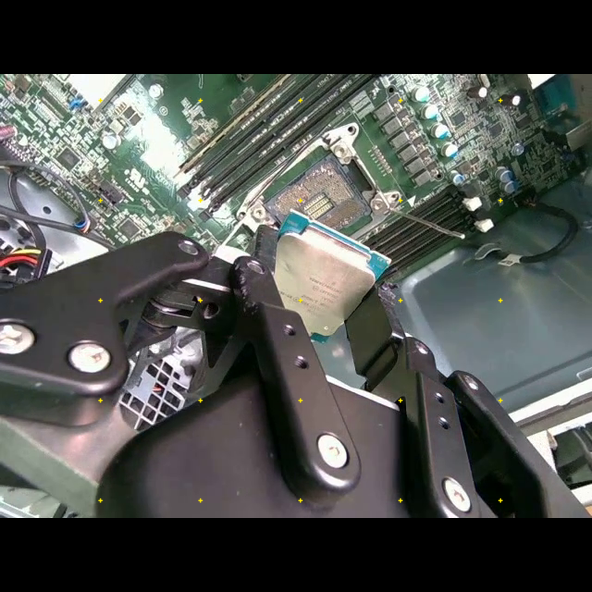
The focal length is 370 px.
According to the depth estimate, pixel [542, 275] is 21.8 centimeters from the camera.
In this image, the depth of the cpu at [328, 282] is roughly 14.8 centimeters.
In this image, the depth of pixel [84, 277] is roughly 7.6 centimeters.
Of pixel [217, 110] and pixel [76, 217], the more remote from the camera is pixel [76, 217].
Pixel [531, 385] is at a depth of 17.9 centimeters.
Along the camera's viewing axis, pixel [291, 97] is 22.4 centimeters out.
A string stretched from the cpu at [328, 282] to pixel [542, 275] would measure 15.3 centimeters.
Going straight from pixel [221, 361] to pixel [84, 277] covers 4.2 centimeters.
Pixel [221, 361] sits 10.3 centimeters from the camera.
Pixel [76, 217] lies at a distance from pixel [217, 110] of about 13.7 centimeters.
